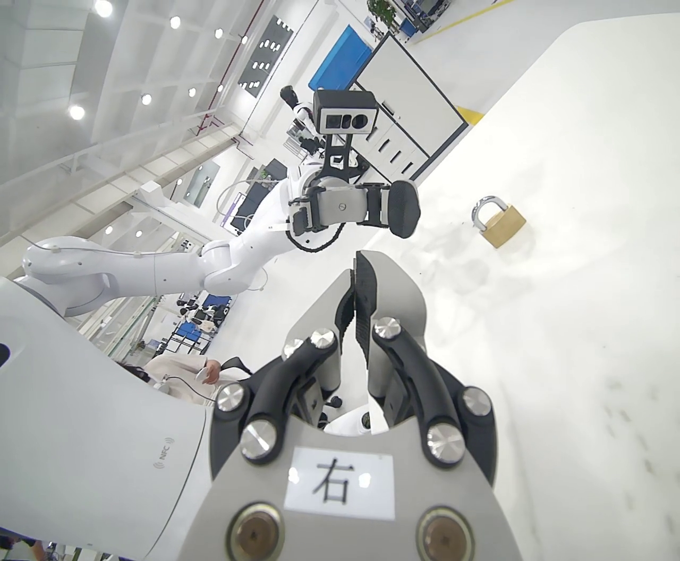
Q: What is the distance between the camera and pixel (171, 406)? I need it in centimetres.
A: Looks like 40.4 cm.
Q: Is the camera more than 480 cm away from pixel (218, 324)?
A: Yes
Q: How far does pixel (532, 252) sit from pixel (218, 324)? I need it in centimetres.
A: Estimated: 690.7 cm.
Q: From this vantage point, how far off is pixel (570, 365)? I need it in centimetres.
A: Roughly 18.4 cm from the viewpoint.
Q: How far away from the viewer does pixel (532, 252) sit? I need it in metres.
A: Its depth is about 0.261 m.
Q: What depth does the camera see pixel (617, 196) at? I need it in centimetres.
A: About 21.5 cm.
